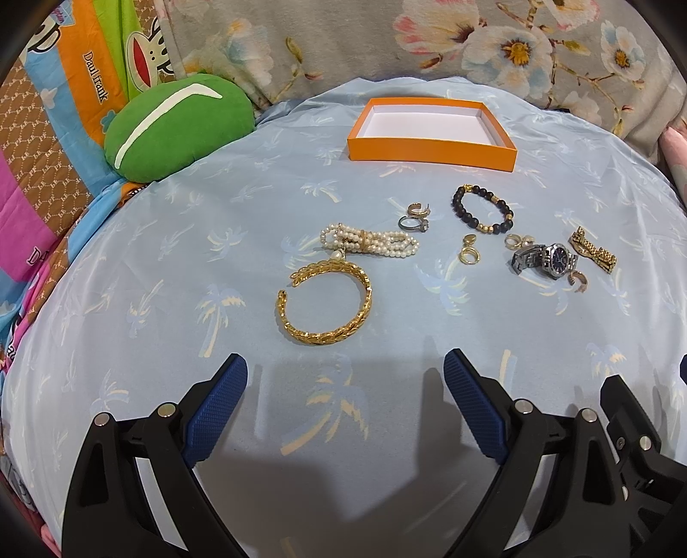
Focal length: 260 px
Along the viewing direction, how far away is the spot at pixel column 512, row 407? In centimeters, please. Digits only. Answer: 6.5
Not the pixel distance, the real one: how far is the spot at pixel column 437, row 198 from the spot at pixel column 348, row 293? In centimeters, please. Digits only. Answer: 13.3
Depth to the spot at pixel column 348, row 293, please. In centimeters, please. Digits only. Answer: 16.5
